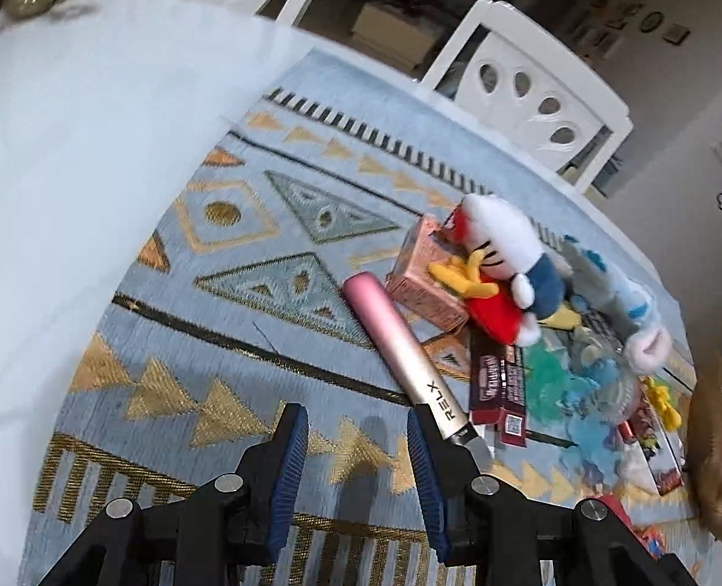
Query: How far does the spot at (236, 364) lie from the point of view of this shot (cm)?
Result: 14 cm
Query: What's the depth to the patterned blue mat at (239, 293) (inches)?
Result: 6 in
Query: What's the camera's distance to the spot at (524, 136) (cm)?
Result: 58 cm
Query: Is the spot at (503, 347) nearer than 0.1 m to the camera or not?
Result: No
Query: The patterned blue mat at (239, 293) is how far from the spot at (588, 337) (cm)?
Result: 23 cm
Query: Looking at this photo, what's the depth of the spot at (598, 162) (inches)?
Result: 22 in
